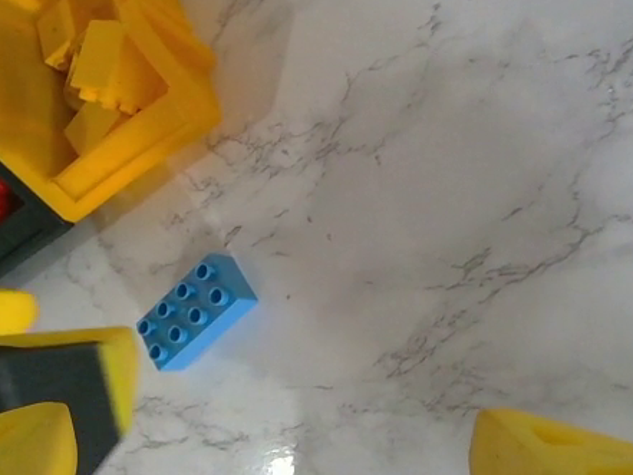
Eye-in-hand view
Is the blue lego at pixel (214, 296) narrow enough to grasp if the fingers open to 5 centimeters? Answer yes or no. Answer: Yes
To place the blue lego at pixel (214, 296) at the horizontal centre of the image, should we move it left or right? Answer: right
